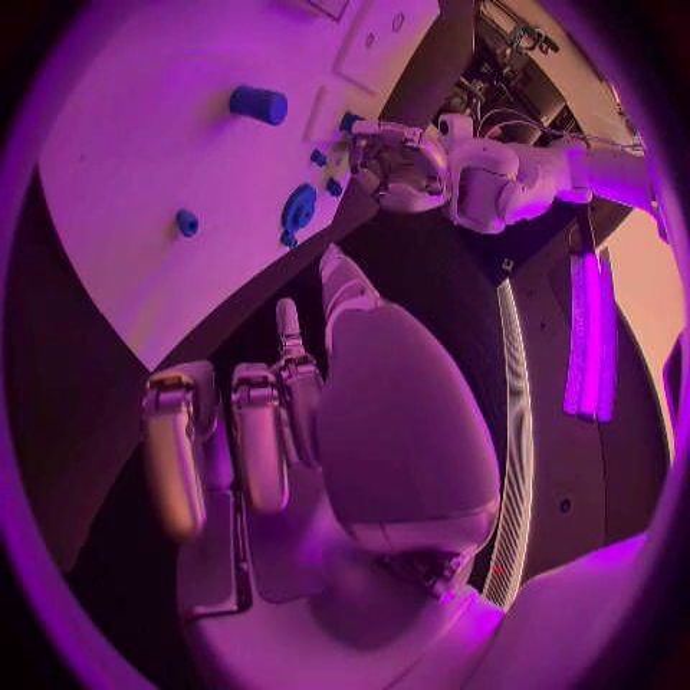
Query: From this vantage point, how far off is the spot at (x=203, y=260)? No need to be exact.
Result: 16 cm, roughly.
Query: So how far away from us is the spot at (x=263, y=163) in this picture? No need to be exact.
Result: Close to 14 cm.
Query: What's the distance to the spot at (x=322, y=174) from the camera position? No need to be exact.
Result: I'd say 24 cm.
